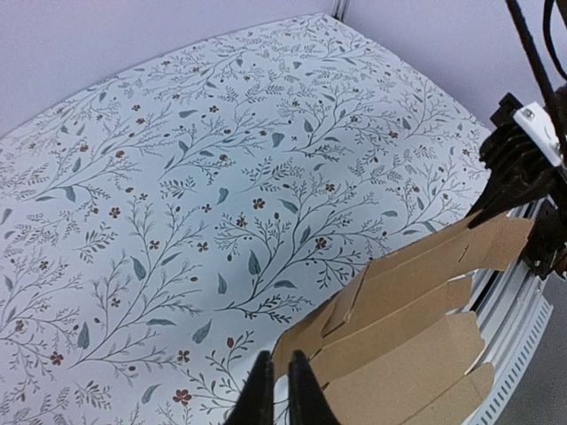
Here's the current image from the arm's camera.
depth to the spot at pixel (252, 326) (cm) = 31.7
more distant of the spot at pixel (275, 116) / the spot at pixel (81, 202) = spot at pixel (275, 116)
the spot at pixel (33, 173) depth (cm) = 38.3
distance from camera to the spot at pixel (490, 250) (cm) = 30.7
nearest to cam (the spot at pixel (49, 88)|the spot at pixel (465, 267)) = spot at pixel (465, 267)
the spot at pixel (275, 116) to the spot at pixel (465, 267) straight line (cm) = 36.6
